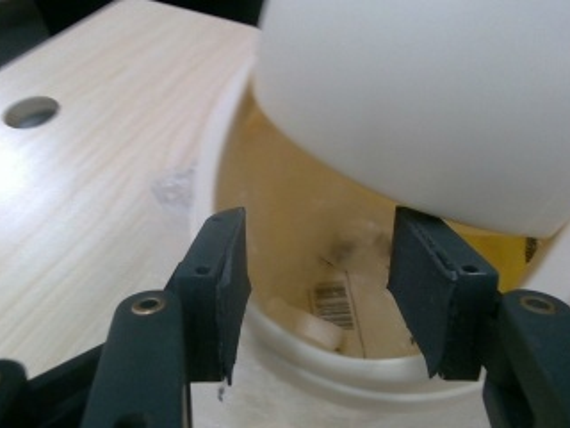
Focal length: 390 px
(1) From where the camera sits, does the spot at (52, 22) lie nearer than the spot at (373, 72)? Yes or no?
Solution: No
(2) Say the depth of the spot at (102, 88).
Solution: Roughly 40.3cm
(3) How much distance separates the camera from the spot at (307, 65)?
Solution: Roughly 10.9cm
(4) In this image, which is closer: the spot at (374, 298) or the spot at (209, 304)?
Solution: The spot at (209, 304)
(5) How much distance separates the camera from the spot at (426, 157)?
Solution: Roughly 10.6cm
